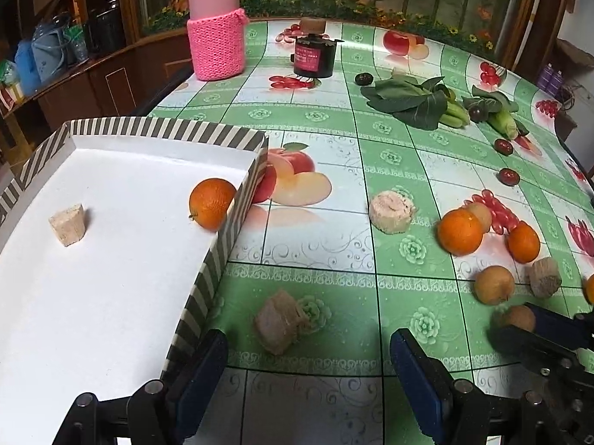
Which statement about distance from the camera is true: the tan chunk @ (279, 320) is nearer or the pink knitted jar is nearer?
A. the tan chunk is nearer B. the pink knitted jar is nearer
A.

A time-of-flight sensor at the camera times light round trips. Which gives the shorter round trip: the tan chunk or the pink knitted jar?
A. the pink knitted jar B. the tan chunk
B.

